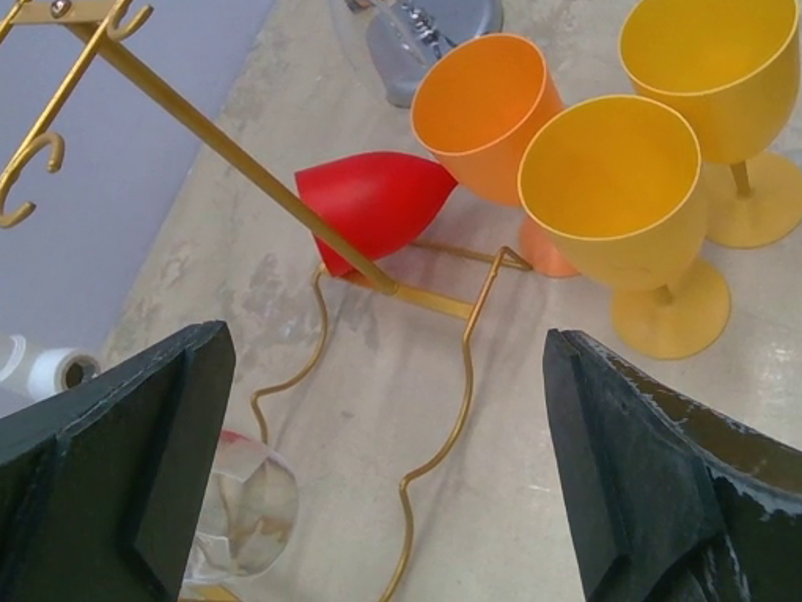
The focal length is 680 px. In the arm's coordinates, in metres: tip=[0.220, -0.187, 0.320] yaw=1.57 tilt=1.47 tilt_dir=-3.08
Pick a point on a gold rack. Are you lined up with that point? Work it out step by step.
Gold rack: pixel (98, 21)
Spot straight below the gripper: (677, 555)
Offset right in the picture ≈ -0.116 m
Offset up in the picture ≈ 0.150 m
Picture right, in the arm's axes = (cos(yaw), sin(yaw)) = (cos(1.57), sin(1.57)) = (0.001, 1.000)
Picture up, in the arm's axes = (-sin(yaw), cos(yaw)) = (-1.000, 0.001)
Move = offset right × picture right + offset up × picture up = -0.116 × (0.001, 1.000) + 0.150 × (-1.000, 0.001) = (-0.150, -0.116) m
Target = tip + move = (0.220, -0.187) + (-0.150, -0.116) = (0.070, -0.303) m
Distance to move = √((-0.150)² + (-0.116)²) = 0.190 m
Lined up (within 0.02 m)? 0.190 ≥ 0.02, so no
